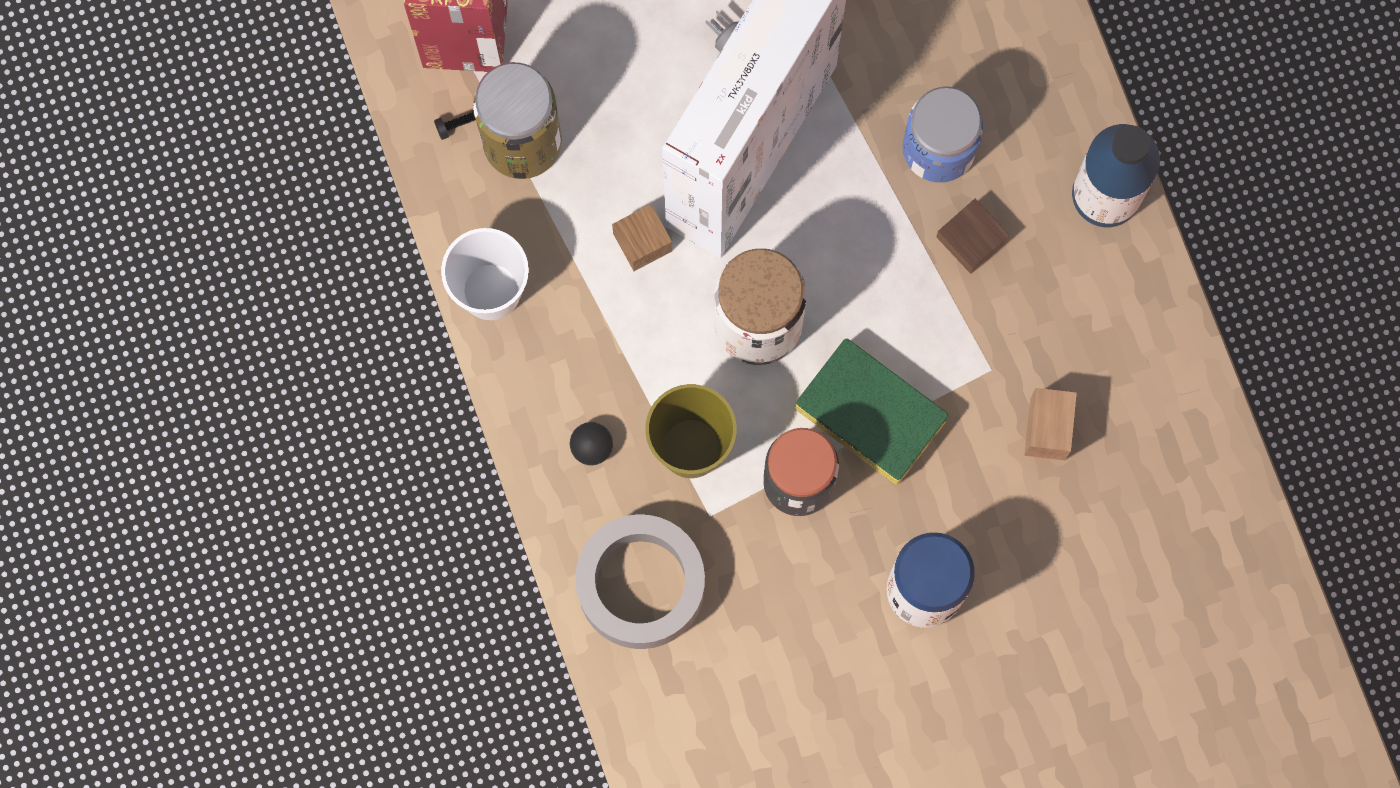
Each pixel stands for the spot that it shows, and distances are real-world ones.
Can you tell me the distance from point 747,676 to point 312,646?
3.493 feet

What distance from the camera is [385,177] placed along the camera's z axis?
12.706ft

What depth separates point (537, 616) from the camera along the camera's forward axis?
148.82 inches

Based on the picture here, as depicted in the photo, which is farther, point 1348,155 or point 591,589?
point 1348,155

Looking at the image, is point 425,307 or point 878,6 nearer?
point 878,6

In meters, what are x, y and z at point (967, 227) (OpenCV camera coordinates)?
(0.231, -0.144, 2.871)

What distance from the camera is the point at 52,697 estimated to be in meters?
3.76

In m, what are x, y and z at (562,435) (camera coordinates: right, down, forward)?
(-0.119, 0.036, 2.863)

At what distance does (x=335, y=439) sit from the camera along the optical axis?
3.82m

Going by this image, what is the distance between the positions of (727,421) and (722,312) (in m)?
0.10

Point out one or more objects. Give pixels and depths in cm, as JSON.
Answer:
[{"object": "can", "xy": [930, 579], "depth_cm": 271.7}, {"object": "ball", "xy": [591, 443], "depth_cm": 282.4}]

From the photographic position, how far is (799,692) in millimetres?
2823

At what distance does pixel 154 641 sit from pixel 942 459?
4.121 ft

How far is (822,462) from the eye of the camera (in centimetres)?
274.5

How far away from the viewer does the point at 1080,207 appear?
288.0cm

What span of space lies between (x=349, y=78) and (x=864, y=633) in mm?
1327

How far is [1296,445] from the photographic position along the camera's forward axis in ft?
12.52
